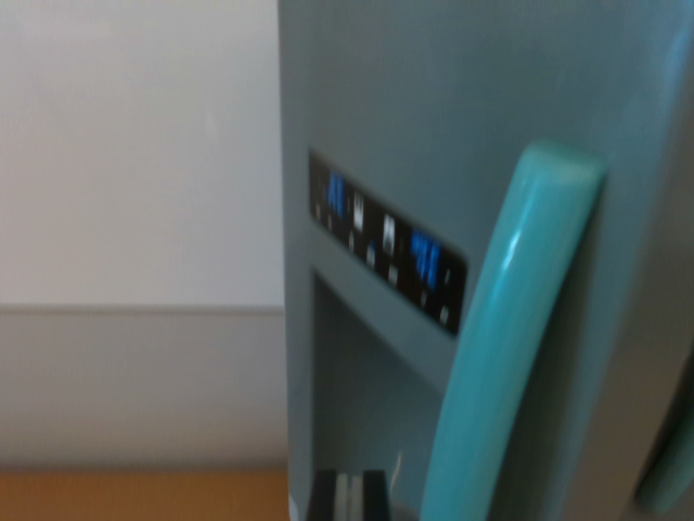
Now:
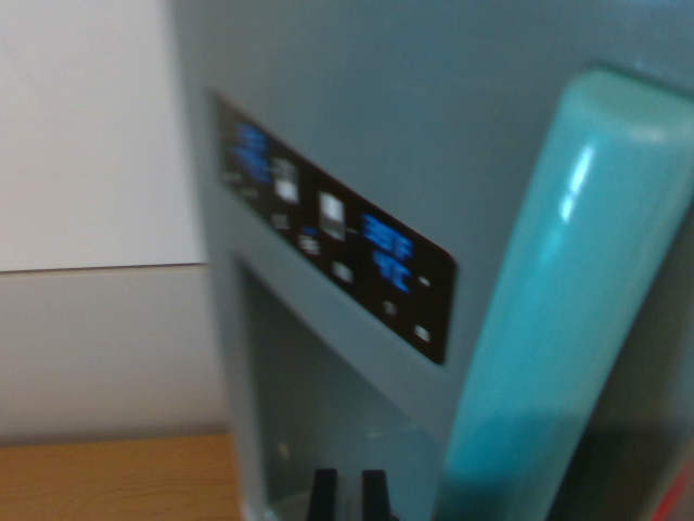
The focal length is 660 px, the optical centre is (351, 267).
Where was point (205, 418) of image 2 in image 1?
[233, 458]
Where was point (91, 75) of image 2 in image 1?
[172, 145]
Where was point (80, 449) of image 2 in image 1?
[119, 480]
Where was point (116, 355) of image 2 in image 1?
[161, 391]
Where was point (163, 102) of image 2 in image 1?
[227, 170]
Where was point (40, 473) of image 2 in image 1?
[81, 500]
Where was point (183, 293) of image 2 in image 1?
[226, 336]
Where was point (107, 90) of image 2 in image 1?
[183, 158]
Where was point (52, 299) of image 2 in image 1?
[112, 336]
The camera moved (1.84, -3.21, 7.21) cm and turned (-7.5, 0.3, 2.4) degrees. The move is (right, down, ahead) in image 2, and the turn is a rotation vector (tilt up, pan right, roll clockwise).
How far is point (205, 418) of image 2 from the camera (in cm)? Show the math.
In image 1: (233, 458)
Lens distortion: small
Corrected for the turn = (233, 458) rotated by (7.5, -0.3, -2.4) degrees = (239, 372)
Disparity in y = 372 - 418 = -46 px
Pixels from centre = 372 - 267 = 105 px
Depth = (focal length · move down - pixels from centre · move ahead) / disparity = (660 · (-3.21) - 105 · 7.21) / (-46) = (-2118.6 - 757.05) / (-46) = -2875.65 / (-46) = 62.5 cm
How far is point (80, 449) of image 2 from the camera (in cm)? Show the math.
In image 1: (119, 480)
Lens distortion: small
Corrected for the turn = (119, 480) rotated by (7.5, -0.3, -2.4) degrees = (130, 397)
Disparity in y = 397 - 449 = -52 px
Pixels from centre = 397 - 267 = 130 px
Depth = (focal length · move down - pixels from centre · move ahead) / disparity = (660 · (-3.21) - 130 · 7.21) / (-52) = (-2118.6 - 937.3) / (-52) = -3055.9 / (-52) = 58.8 cm
